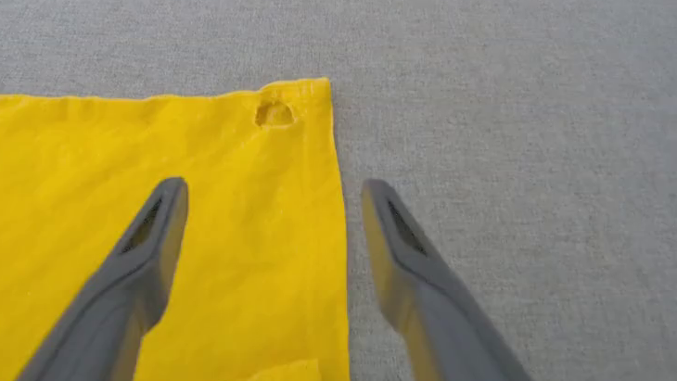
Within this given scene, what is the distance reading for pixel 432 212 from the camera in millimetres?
223

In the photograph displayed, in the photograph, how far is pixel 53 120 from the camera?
0.722 feet

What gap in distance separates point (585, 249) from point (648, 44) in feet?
0.549

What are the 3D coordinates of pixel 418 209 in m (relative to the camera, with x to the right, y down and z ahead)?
(0.036, 0.008, 0.222)

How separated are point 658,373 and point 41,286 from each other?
0.255m

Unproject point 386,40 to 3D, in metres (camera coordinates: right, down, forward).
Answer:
(0.029, -0.092, 0.278)

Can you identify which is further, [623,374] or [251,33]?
[251,33]

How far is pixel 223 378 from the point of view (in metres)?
0.177

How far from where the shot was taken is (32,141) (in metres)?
0.213

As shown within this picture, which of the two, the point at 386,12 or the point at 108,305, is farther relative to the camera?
the point at 386,12

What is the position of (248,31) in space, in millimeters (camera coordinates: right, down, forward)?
(-56, -99, 271)

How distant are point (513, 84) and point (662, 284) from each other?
11.8 cm

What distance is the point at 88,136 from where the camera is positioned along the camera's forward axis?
8.55 inches

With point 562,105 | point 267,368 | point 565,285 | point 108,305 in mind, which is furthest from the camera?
point 562,105

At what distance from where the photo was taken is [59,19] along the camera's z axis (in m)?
0.263

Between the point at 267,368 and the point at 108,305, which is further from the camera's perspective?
the point at 267,368

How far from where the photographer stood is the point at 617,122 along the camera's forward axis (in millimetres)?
265

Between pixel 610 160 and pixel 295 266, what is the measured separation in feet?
0.561

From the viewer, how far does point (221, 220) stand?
205 millimetres

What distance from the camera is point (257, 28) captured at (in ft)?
0.896

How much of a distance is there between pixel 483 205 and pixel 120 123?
184mm

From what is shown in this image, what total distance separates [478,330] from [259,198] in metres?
0.149

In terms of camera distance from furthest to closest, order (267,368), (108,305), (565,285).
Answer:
(565,285) > (267,368) > (108,305)
